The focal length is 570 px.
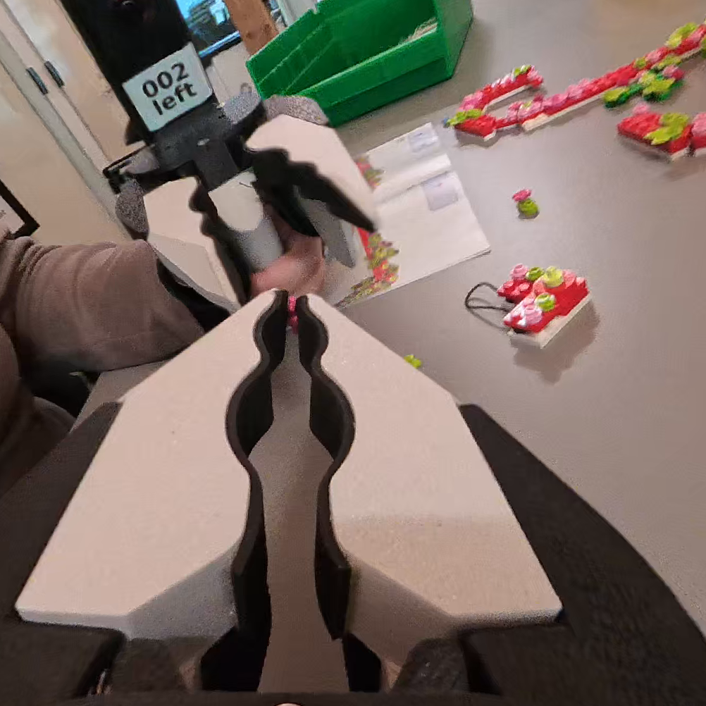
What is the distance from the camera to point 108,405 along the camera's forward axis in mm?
93

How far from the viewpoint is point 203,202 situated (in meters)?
0.229

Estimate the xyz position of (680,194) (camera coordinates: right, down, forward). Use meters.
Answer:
(0.145, -0.073, 0.275)

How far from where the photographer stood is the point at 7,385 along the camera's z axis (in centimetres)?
34.6

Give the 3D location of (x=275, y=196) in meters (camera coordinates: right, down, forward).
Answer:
(-0.038, -0.072, 0.255)

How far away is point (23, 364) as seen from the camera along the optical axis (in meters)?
0.394

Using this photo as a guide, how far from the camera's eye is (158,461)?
82mm

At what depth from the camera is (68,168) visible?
315.2cm

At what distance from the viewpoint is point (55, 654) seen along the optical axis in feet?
0.189

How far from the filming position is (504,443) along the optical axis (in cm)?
9.1

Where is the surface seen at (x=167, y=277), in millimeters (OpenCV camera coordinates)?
(-98, -40, 282)

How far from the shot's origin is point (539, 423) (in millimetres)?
205
